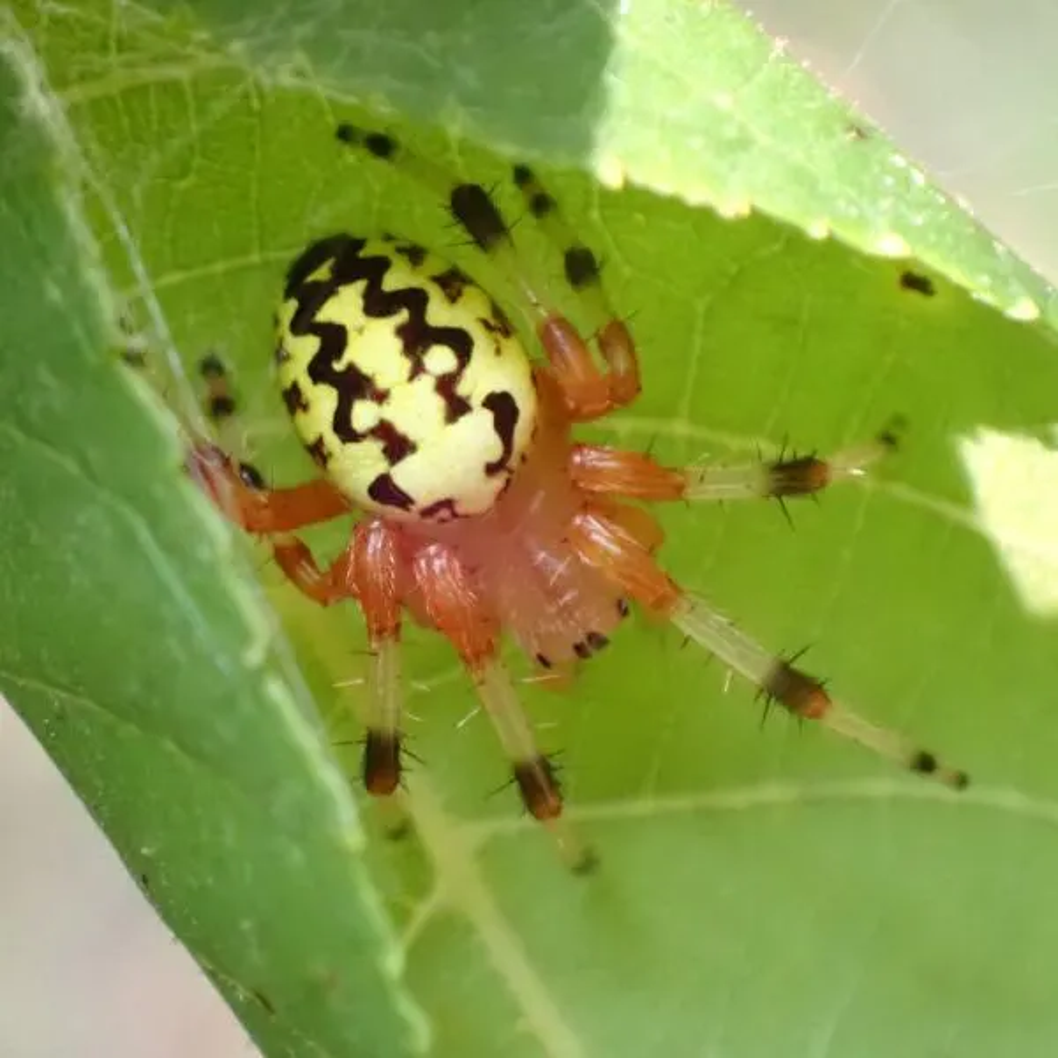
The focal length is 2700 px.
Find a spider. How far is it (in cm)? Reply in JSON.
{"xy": [491, 478], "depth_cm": 10.0}
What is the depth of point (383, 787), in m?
0.09
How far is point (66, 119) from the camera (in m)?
0.09
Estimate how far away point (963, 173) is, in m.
0.12
